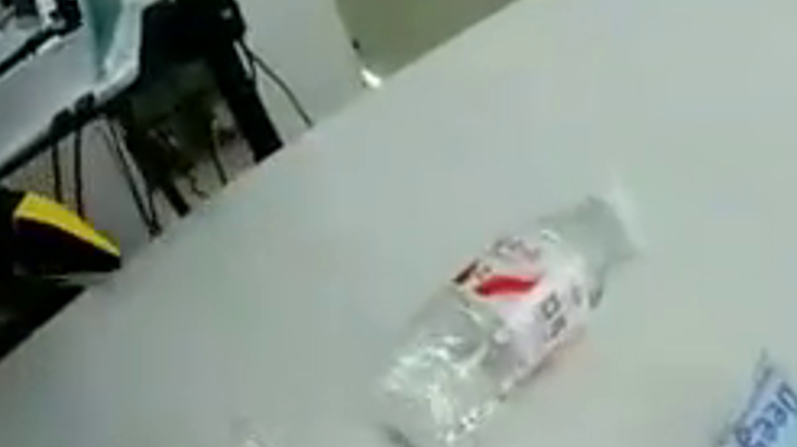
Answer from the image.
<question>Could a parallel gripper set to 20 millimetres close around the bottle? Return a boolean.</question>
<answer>false</answer>
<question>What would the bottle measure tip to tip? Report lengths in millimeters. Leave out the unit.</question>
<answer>167</answer>
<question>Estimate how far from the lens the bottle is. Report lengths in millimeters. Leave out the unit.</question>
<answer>317</answer>
